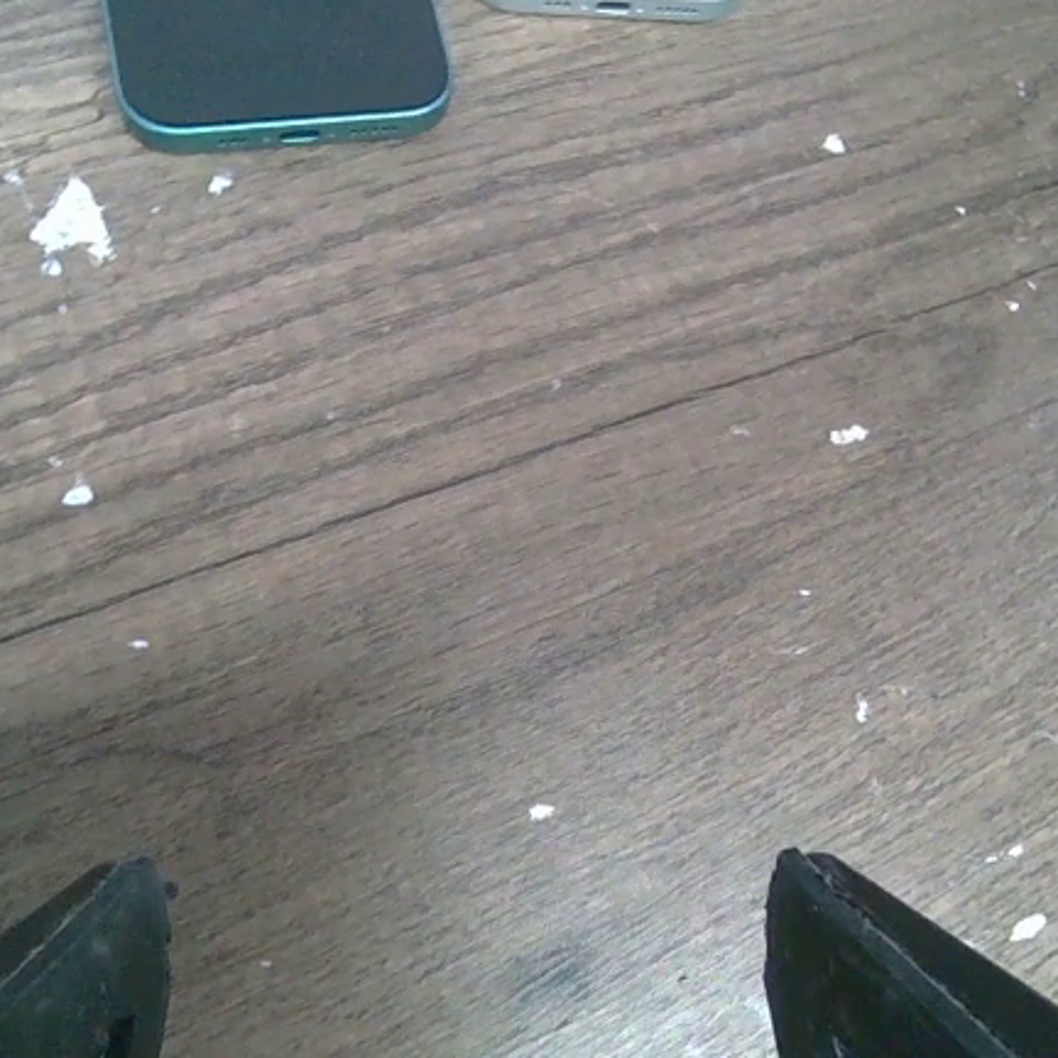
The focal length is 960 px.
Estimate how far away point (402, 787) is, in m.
0.171
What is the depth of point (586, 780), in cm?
17.8
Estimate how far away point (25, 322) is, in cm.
18.3
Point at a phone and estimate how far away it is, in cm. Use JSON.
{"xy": [231, 57], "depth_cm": 20.1}
